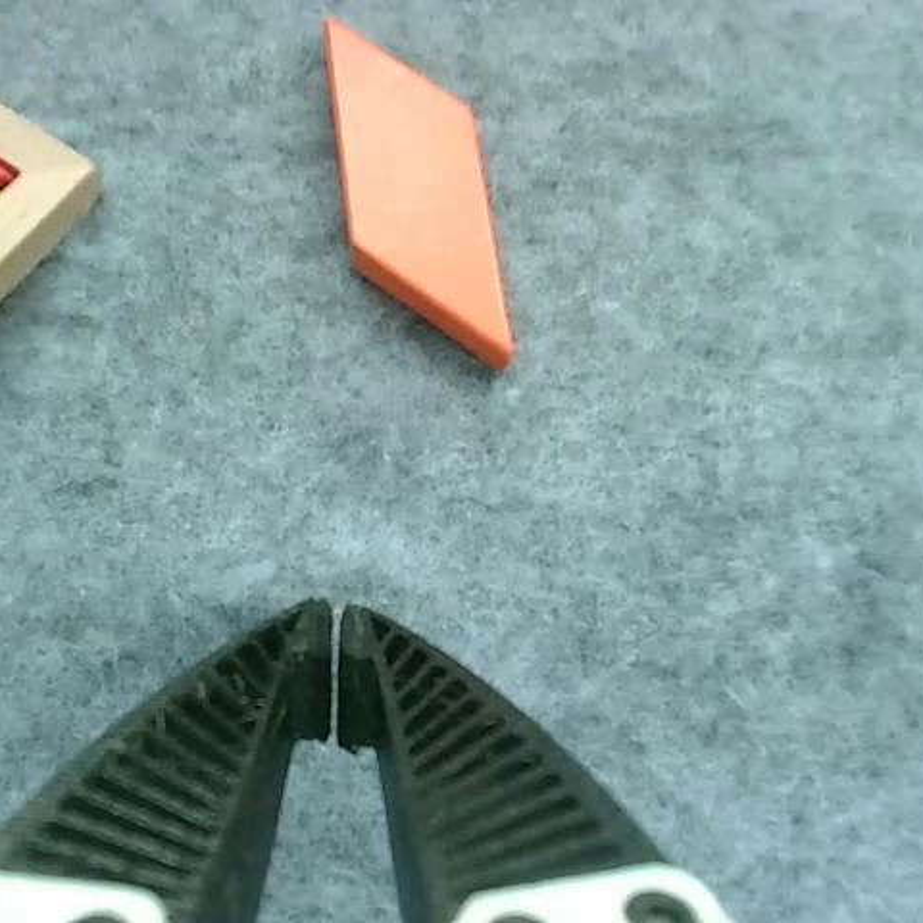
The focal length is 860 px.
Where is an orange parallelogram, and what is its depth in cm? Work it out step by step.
Pixel: (414, 183)
Edges: (343, 205), (485, 180)
Apparent span = √((485 − 343)² + (205 − 180)²) = 144 px
Real span ≈ 2.6 cm
Distance from the camera = focal length × real span ÷ apparent span = 860 × 2.6 ÷ 144 = 15.5 cm
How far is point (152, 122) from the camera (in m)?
0.17
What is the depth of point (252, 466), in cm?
15.1
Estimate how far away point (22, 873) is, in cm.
7.8
